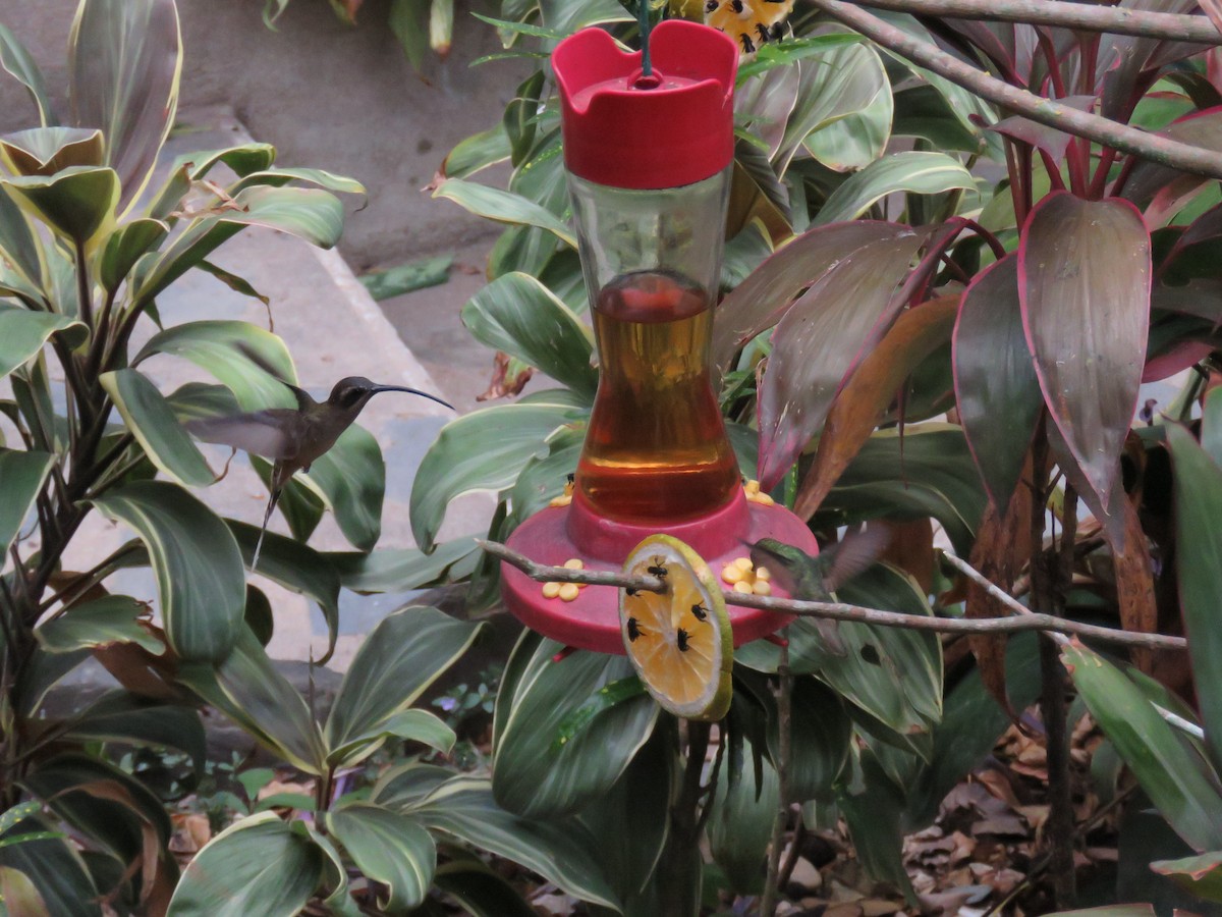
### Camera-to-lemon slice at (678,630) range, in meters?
0.670

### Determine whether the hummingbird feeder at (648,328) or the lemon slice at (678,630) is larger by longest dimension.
hummingbird feeder

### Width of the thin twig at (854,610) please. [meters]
0.005

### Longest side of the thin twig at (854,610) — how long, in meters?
0.241

